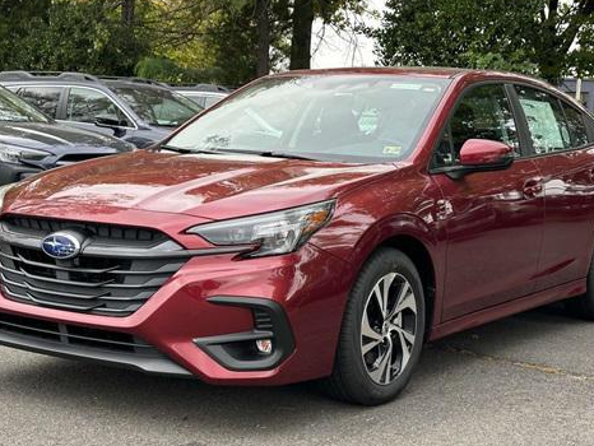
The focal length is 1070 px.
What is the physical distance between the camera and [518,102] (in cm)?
656

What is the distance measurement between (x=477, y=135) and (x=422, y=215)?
3.28ft

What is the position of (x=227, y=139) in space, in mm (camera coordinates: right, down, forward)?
(-389, -467, 5966)

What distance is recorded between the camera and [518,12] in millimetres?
17231

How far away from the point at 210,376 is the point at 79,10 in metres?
21.2

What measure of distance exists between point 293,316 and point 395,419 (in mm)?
781

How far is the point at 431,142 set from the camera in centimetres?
552

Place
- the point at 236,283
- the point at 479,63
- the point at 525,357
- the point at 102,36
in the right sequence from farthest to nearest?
the point at 102,36 → the point at 479,63 → the point at 525,357 → the point at 236,283

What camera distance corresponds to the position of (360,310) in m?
4.77

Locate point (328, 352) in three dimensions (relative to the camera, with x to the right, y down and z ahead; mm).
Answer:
(137, 567, 4664)

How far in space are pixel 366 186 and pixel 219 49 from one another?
24.0 m

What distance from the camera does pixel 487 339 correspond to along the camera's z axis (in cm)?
668

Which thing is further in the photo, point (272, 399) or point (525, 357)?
point (525, 357)

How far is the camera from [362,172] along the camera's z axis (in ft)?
16.8

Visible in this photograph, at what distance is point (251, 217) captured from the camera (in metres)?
4.54

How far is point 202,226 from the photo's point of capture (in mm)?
4505

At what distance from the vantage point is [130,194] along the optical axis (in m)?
4.79

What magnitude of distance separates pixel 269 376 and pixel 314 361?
0.76 ft

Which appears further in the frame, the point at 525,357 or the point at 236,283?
the point at 525,357

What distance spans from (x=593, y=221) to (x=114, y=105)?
25.2 feet

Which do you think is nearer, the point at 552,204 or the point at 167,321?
the point at 167,321

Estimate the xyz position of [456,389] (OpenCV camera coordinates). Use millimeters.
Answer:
(815, 847, 5417)

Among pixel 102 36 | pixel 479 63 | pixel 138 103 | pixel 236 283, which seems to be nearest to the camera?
pixel 236 283
